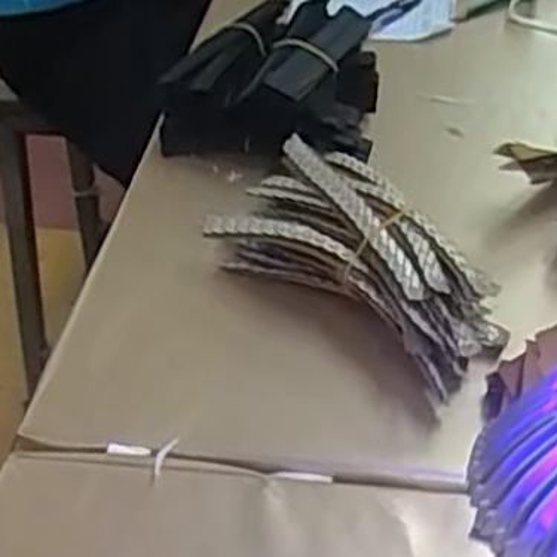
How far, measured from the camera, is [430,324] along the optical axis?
1.745 feet

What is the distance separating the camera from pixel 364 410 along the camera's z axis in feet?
1.756

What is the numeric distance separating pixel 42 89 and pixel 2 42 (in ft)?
0.220

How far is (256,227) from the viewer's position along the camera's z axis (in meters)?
0.598

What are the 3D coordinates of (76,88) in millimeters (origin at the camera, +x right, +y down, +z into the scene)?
(-216, -202, 1080)

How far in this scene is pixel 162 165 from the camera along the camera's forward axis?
703 mm

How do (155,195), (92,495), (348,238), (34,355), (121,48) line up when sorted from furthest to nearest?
(34,355), (121,48), (155,195), (348,238), (92,495)

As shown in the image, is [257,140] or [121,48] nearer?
[257,140]

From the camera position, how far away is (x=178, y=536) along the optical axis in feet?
1.561

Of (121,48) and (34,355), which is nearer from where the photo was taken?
(121,48)

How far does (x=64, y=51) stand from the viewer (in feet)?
3.515

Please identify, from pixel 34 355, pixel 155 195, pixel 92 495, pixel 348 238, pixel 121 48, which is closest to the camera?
pixel 92 495

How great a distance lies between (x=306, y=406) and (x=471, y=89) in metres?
0.335

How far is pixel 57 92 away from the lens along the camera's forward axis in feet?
3.585

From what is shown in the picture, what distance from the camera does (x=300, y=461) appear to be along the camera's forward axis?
51.5 centimetres

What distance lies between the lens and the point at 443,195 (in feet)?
2.351

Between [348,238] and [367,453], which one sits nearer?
[367,453]

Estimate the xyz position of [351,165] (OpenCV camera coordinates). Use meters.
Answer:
(0.048, -0.073, 0.650)

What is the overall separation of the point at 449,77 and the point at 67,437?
43.5 centimetres

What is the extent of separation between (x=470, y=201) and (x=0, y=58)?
2.074 ft

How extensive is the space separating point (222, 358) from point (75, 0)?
0.606m

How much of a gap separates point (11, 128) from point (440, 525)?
836 mm

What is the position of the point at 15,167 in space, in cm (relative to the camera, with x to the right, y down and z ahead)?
(-31.8, -13.3, 121.4)
